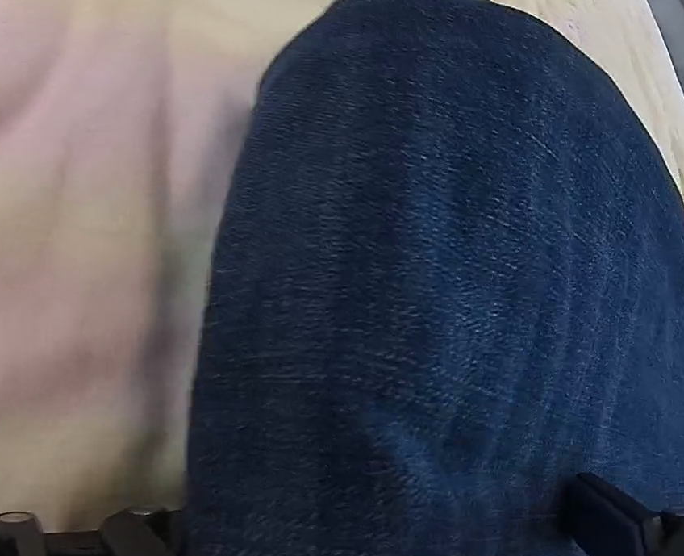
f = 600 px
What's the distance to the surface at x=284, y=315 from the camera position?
About 10.2 cm
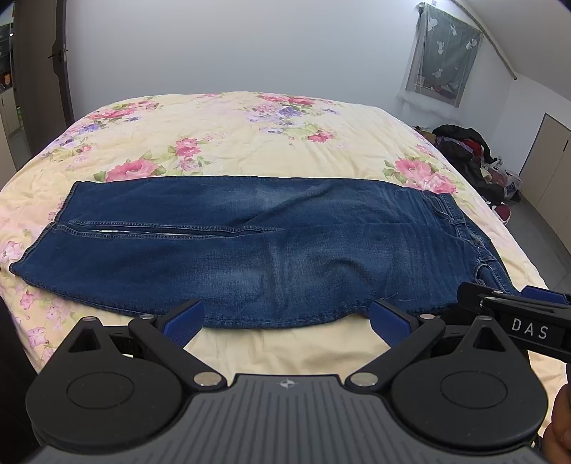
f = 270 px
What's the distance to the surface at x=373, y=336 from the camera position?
About 34.1 cm
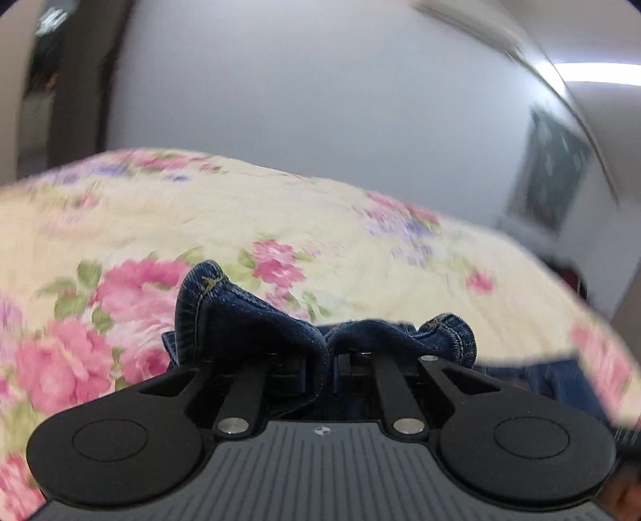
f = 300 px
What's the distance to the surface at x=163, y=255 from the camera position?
About 38.4 cm
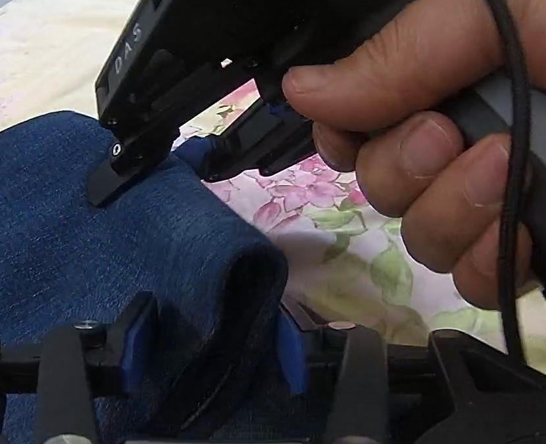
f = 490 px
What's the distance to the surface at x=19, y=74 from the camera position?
About 52.2 cm
